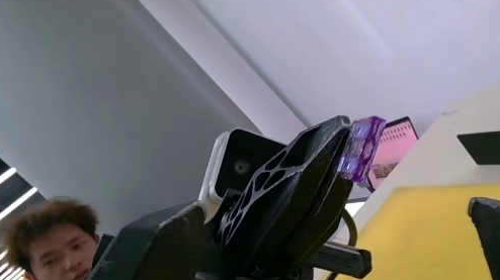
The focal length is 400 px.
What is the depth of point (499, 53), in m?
0.762
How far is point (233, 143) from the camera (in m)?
0.211
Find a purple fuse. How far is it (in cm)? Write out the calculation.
Position in the image: (366, 129)
Edges: (350, 180), (371, 116)
Span in the image = sqrt((371 - 350)^2 + (180 - 116)^2) = 67 px
Physical span: about 1.9 cm
Distance from the camera = focal length * physical span / span in the image = 400 * 1.9 / 67 = 11.3 cm
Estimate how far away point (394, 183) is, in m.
0.692
